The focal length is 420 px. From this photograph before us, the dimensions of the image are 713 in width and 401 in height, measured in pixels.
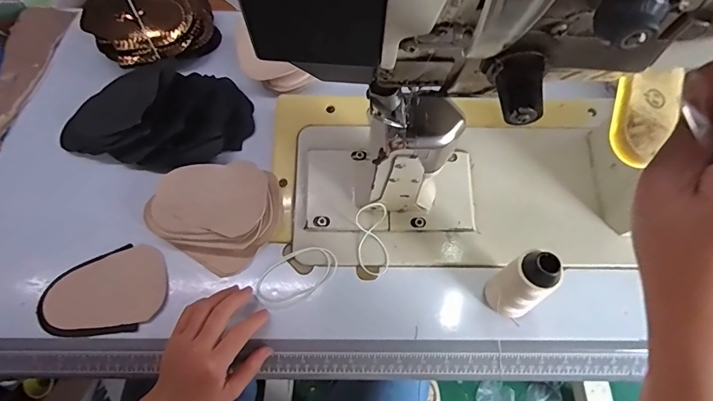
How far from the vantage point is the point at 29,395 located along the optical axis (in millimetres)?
869

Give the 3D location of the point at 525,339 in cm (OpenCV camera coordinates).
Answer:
(17.8, 14.7, 44.7)

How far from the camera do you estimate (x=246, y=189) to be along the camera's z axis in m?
0.509

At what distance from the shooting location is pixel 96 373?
44.5cm

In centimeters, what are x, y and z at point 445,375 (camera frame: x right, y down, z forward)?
(9.5, 18.8, 45.5)

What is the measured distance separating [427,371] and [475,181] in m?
0.226

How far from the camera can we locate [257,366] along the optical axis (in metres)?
0.433

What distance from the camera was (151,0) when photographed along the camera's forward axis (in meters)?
0.583

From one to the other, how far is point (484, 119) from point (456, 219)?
0.461ft

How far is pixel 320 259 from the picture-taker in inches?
19.01

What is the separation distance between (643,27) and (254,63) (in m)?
0.478

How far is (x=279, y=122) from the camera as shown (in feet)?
1.772

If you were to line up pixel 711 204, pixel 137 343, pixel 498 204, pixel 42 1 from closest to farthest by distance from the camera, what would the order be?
pixel 711 204 < pixel 137 343 < pixel 498 204 < pixel 42 1

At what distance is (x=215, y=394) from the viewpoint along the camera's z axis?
15.97 inches

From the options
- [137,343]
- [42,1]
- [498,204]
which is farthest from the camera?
[42,1]

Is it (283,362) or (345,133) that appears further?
(345,133)

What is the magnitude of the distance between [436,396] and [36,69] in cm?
104.2

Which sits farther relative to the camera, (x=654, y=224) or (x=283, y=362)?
(x=283, y=362)

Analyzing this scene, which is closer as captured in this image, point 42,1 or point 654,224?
point 654,224

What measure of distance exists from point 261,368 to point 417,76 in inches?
13.49

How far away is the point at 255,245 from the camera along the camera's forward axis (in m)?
0.485

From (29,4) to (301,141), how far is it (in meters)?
0.527

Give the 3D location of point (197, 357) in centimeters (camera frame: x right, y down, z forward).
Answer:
(-14.8, 14.6, 39.5)
